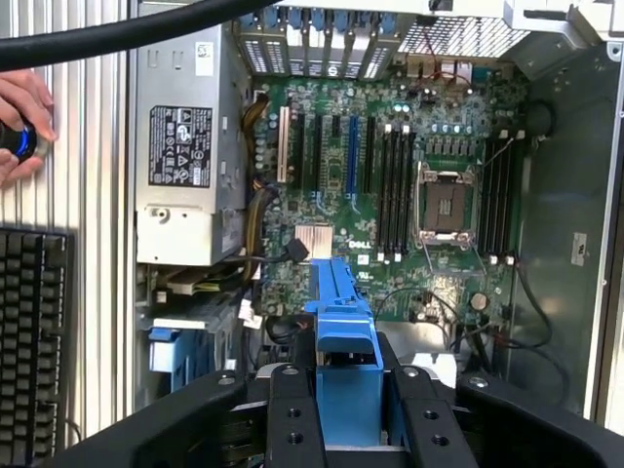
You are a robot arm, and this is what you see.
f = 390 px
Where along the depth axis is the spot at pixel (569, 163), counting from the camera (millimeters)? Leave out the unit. 373
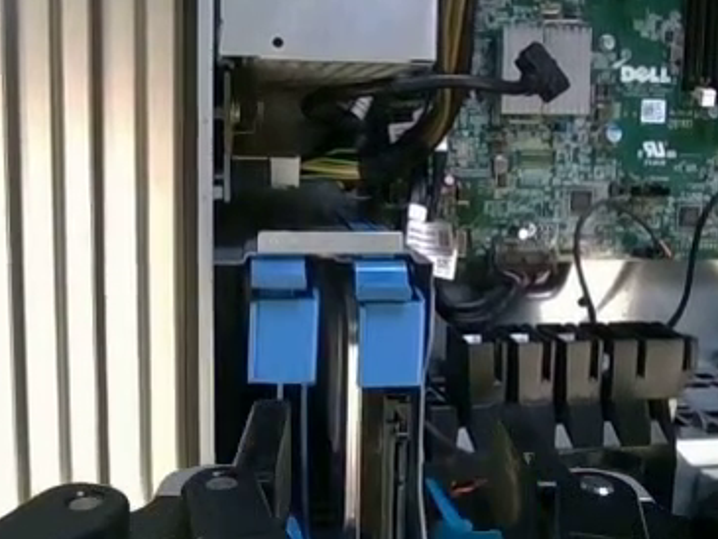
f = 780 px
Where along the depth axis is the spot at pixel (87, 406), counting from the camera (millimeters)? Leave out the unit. 400
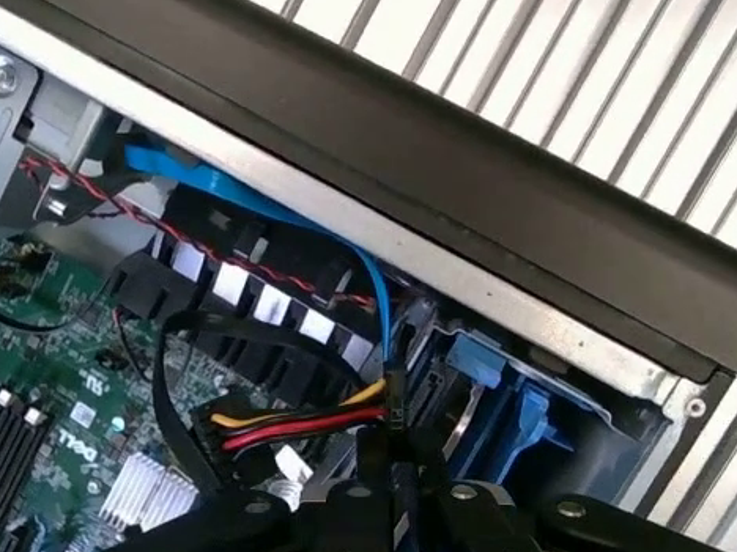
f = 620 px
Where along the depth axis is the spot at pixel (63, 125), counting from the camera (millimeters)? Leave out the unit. 258
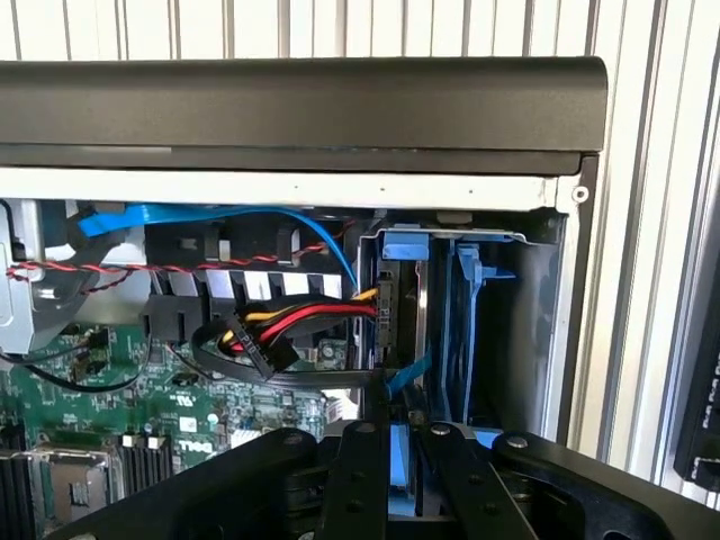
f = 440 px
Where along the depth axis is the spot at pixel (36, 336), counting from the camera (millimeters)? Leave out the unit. 246
